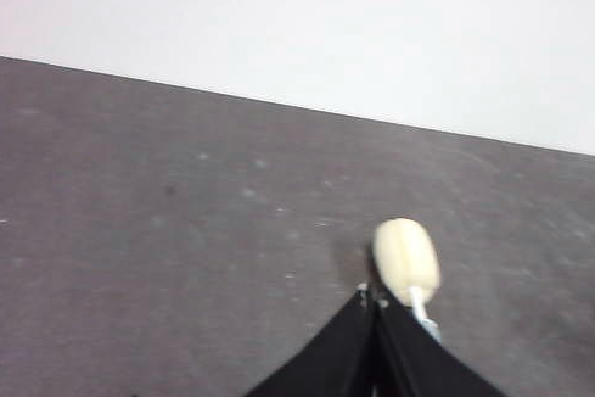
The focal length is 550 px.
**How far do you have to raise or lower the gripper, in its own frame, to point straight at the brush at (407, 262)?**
down by 15.4 centimeters

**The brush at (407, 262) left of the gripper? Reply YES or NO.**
NO

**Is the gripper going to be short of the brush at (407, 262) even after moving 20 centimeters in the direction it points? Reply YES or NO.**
YES

